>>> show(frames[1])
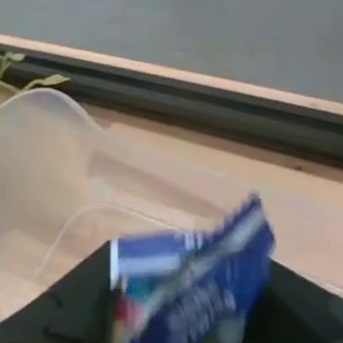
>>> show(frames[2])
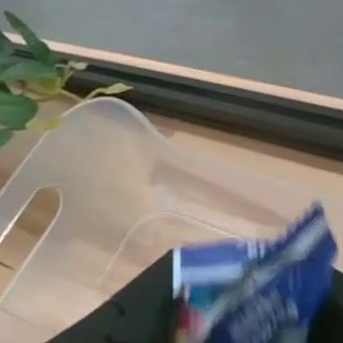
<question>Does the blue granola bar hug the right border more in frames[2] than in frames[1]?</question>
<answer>yes</answer>
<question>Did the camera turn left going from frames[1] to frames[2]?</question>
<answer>yes</answer>
